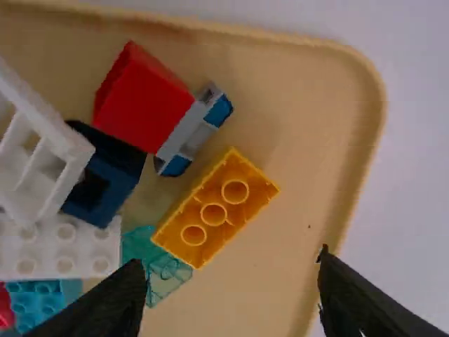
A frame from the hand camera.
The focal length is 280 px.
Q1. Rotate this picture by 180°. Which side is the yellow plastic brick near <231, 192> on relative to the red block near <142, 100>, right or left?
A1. Left.

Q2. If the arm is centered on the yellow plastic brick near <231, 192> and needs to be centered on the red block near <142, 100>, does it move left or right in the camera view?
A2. Left.

